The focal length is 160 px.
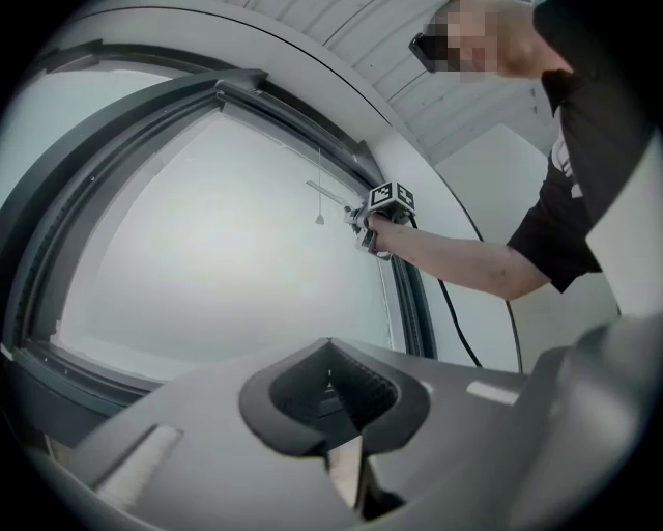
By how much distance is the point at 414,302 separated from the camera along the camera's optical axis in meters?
0.474

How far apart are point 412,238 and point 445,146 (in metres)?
1.846

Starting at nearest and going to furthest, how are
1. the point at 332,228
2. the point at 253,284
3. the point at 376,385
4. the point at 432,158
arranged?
the point at 376,385 → the point at 253,284 → the point at 332,228 → the point at 432,158

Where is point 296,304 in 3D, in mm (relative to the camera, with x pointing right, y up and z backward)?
(-68, -74, -294)

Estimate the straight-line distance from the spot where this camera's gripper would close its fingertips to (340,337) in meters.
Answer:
0.244

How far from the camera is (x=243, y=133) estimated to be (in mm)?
373

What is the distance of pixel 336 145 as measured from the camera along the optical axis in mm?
521

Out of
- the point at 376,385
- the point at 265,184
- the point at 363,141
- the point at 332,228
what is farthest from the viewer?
the point at 363,141

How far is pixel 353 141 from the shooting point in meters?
1.004

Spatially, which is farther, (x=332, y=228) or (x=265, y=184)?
(x=332, y=228)

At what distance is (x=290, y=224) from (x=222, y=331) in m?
0.268

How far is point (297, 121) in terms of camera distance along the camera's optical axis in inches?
16.26

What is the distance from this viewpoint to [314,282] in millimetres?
344

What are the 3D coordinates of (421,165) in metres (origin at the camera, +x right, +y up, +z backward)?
(0.421, 0.476, -0.605)

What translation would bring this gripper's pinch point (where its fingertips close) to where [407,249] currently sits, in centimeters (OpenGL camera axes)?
(13.4, 8.5, -16.6)

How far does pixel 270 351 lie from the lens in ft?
0.729

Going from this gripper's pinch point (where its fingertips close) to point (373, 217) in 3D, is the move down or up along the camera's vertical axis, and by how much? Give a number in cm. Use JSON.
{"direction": "up", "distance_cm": 15.8}

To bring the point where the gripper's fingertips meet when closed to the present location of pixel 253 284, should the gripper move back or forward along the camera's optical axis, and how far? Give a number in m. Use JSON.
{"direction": "forward", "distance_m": 0.143}

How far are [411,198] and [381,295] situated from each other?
323mm

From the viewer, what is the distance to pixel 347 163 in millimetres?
556

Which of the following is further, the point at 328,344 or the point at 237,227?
the point at 237,227

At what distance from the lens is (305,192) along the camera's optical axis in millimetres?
453

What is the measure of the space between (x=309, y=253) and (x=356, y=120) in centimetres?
115.7

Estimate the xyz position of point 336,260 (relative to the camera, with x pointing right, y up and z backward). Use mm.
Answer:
(11, 14, -422)

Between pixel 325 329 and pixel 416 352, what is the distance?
0.301m

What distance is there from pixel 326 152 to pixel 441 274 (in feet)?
1.812

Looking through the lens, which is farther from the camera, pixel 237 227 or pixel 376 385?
pixel 237 227
